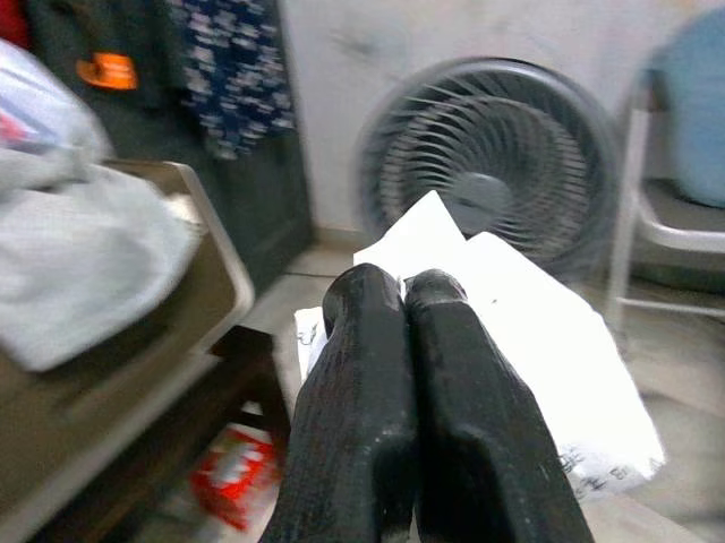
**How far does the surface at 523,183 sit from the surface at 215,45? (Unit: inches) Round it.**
36

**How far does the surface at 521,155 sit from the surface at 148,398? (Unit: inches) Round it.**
17

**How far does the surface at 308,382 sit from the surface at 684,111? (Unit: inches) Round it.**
48

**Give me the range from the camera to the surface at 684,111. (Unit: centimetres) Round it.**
100

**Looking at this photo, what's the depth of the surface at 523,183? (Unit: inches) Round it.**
17

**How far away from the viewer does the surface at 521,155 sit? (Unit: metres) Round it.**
0.43

